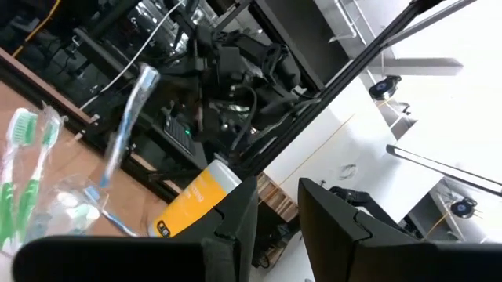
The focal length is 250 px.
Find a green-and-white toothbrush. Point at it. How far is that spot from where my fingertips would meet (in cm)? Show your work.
Where the fingertips would meet: pixel (276, 187), depth ≈ 11.0 cm
Green-and-white toothbrush: pixel (28, 198), depth ≈ 23.6 cm
Ahead = object depth - fingertip depth = 23.6 - 11.0 = 12.6 cm
Right of the fingertips ≈ -22.2 cm
Down from the fingertips ≈ 3.3 cm
Distance = sqrt(ahead^2 + right^2 + down^2) = sqrt(12.6^2 + (-22.2)^2 + 3.3^2) = 25.7 cm
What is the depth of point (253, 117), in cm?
41.2
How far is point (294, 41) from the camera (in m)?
3.571
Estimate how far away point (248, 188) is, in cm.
9.2
